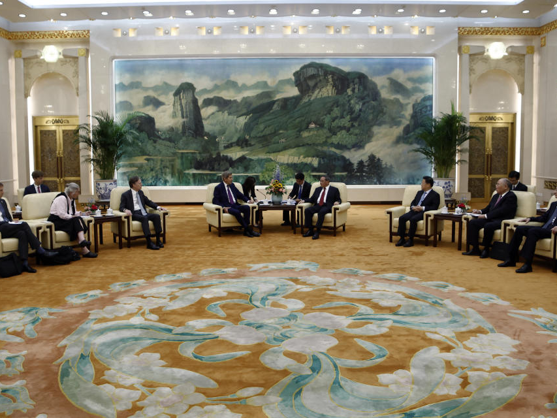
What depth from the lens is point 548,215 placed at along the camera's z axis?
778 centimetres

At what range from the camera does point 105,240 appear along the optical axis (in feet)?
33.0

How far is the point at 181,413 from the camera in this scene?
3299 millimetres

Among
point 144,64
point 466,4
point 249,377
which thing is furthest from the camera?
point 144,64

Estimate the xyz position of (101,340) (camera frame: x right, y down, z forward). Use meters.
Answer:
(-1.52, 1.13, 4.58)

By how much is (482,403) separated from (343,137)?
12.8 meters

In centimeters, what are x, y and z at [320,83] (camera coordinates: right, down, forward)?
(125, -370, 1564)

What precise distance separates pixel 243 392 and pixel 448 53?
552 inches

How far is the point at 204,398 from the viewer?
3.51 metres

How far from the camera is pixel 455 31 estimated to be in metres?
15.2

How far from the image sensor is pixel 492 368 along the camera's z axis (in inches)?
155

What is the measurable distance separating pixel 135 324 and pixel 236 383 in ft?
5.45

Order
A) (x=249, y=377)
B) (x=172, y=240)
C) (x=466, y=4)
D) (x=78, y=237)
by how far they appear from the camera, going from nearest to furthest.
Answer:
(x=249, y=377) < (x=78, y=237) < (x=172, y=240) < (x=466, y=4)

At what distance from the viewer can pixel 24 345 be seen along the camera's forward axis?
449cm

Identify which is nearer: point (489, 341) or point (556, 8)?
point (489, 341)

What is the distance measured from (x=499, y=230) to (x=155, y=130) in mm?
10714

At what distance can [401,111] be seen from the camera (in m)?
15.7

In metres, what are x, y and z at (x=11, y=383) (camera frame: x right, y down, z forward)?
(-1.86, 1.21, 3.73)

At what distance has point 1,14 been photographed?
13621 mm

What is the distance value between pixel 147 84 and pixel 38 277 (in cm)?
986

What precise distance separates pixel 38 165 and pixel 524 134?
14619mm

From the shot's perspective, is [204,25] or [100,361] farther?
[204,25]
